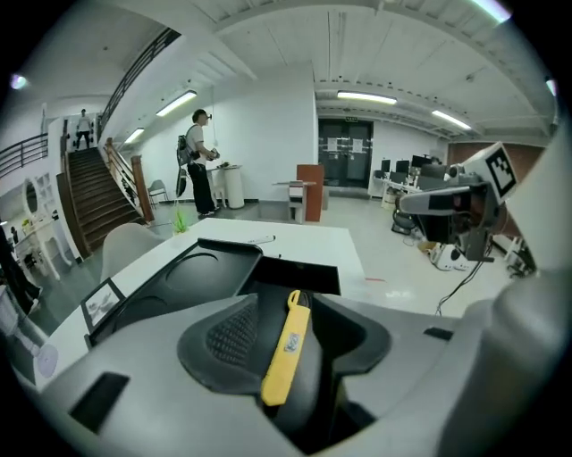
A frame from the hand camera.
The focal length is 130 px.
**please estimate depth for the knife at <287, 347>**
12cm

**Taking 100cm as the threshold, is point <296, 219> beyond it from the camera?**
yes

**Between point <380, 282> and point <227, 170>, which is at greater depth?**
point <227, 170>

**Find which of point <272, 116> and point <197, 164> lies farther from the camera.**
point <272, 116>

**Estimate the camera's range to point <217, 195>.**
260cm

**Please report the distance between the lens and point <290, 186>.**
201cm

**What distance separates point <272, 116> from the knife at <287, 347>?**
283cm

